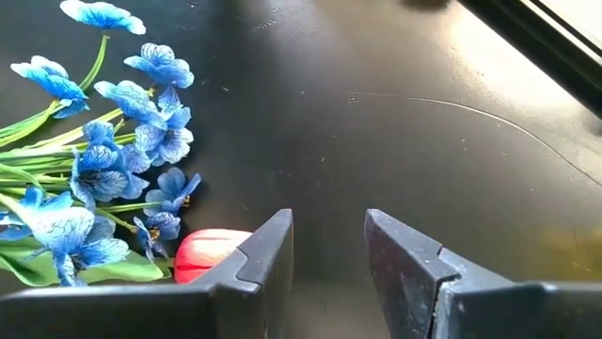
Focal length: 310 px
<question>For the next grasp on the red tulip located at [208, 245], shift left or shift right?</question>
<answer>left</answer>
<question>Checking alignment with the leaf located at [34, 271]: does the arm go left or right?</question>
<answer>left</answer>
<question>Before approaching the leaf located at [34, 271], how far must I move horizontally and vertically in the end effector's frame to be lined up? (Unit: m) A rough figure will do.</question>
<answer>left by 0.14, down by 0.04</answer>
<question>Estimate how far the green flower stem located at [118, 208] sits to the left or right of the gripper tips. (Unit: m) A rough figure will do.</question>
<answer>left by 0.11</answer>
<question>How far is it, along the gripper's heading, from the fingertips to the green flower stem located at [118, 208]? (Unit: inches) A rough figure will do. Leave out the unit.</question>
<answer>2</answer>
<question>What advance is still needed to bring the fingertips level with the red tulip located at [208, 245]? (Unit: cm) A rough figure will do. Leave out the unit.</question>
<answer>3</answer>
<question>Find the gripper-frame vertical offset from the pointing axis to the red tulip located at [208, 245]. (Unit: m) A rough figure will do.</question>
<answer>down by 0.03</answer>
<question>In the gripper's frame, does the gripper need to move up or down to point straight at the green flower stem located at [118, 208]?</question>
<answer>down</answer>
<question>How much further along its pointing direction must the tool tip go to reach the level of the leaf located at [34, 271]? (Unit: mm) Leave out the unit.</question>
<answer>24</answer>
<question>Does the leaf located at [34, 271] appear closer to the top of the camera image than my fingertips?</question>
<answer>no</answer>
